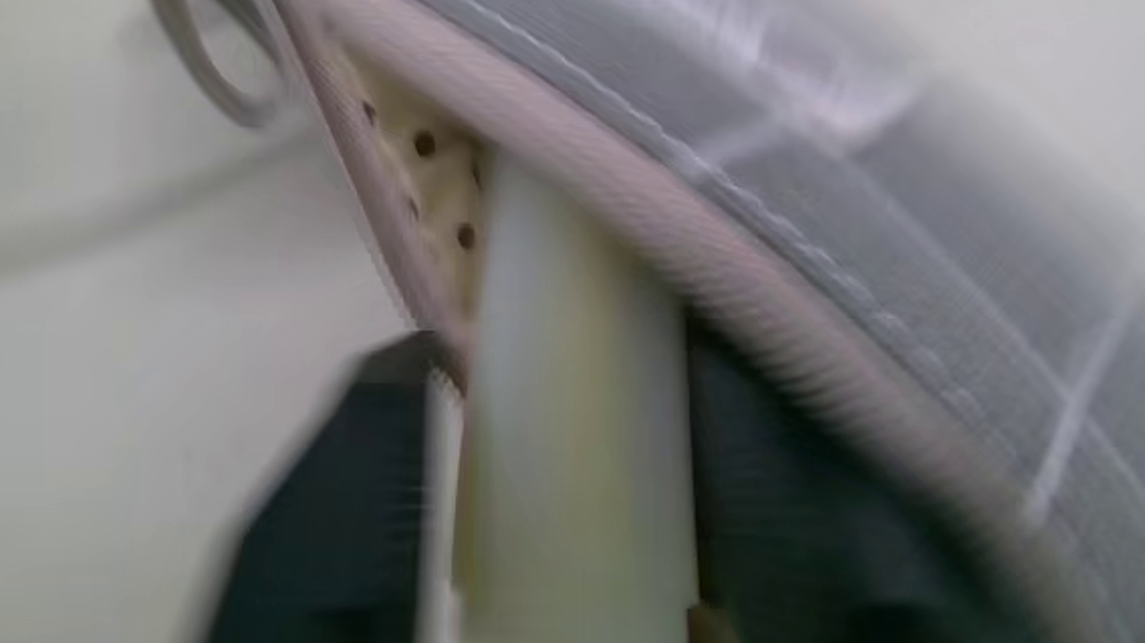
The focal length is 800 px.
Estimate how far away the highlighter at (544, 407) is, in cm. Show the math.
Real span ≈ 2.1 cm
Edge pixels: (468, 403), (687, 416)
Apparent span = √((687 − 468)² + (416 − 403)²) = 219 px
Depth = focal length × real span / apparent span = 800 × 2.1 / 219 = 7.7 cm
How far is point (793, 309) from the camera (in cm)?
6.9
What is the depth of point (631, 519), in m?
0.073
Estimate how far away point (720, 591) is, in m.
0.067
